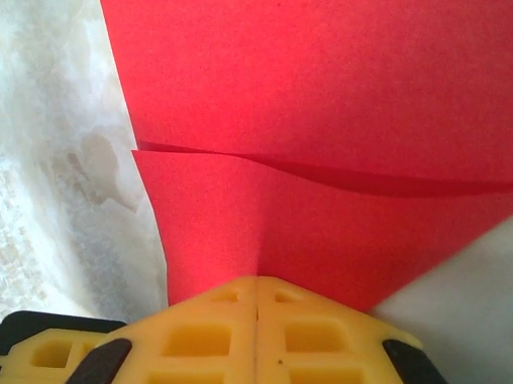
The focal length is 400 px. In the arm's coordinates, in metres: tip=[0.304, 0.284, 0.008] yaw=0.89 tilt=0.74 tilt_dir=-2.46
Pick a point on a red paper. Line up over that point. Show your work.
Red paper: at (366, 48)
Going straight down, the gripper lands at: (261, 295)
Error right in the picture ≈ 0.023 m
Error up in the picture ≈ 0.057 m
Picture right, in the arm's axes = (cos(yaw), sin(yaw)) = (cos(0.89), sin(0.89)) = (0.629, 0.777)
Picture up, in the arm's axes = (-sin(yaw), cos(yaw)) = (-0.777, 0.629)
Move = error right × picture right + error up × picture up = 0.023 × (0.629, 0.777) + 0.057 × (-0.777, 0.629) = (-0.030, 0.054) m
Target = tip + move = (0.304, 0.284) + (-0.030, 0.054) = (0.274, 0.338) m
Length of the move = √((-0.030)² + 0.054²) = 0.062 m
Lined up before moving (within 0.02 m)? 0.062 ≥ 0.02, so no
